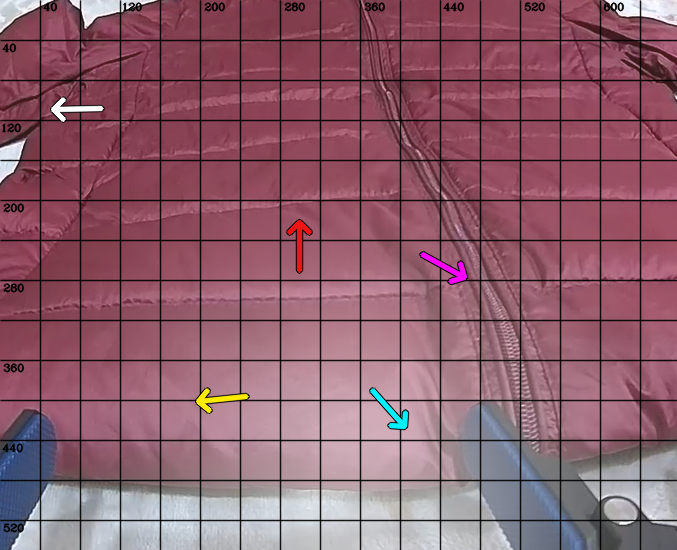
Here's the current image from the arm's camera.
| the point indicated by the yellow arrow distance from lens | 136 millimetres. |
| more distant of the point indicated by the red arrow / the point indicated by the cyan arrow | The point indicated by the red arrow. |
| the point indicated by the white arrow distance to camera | 307 millimetres. |
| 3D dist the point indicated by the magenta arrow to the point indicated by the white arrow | 306 millimetres. |
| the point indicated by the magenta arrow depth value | 171 millimetres. |
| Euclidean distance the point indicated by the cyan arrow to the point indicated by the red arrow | 92 millimetres. |
